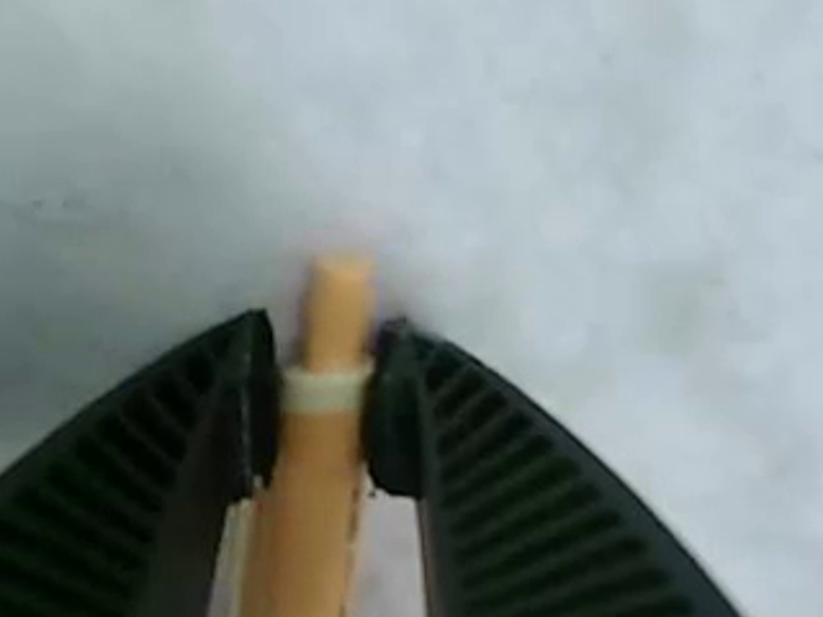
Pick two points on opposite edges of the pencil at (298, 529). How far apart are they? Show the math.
Physical size ≈ 1.2 cm
Endpoints: (254, 525), (356, 535)
Apparent size = sqrt((356 - 254)^2 + (535 - 525)^2) = 102 px
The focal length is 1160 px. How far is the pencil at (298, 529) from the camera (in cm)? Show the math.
Distance = focal length * physical size / apparent size = 1160 * 1.2 / 102 = 13.6 cm
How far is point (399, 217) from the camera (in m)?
0.132
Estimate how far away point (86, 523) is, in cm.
9.7
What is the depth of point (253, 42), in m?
0.125
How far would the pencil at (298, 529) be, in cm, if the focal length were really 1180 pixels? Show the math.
Distance = focal length * physical size / apparent size = 1180 * 1.2 / 102 = 13.9 cm
